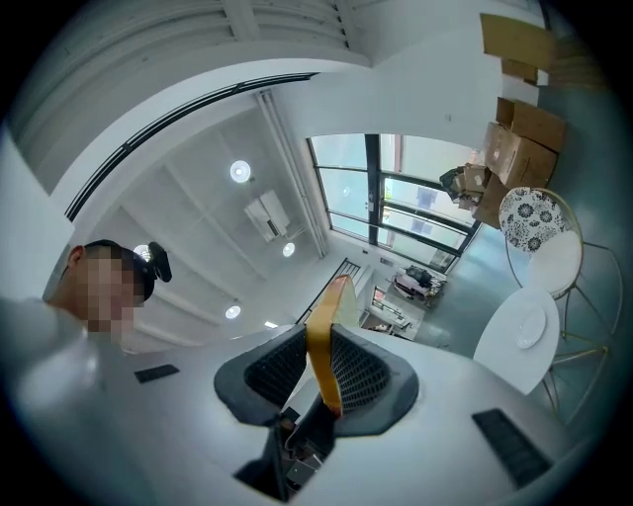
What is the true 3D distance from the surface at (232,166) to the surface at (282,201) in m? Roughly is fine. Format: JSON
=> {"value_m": 3.1}
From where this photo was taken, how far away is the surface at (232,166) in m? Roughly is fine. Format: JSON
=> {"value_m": 3.8}
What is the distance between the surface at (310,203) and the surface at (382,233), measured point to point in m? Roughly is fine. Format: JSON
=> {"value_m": 3.3}
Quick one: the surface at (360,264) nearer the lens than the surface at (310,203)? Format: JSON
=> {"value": false}
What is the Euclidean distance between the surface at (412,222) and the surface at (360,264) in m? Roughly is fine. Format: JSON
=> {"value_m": 3.7}
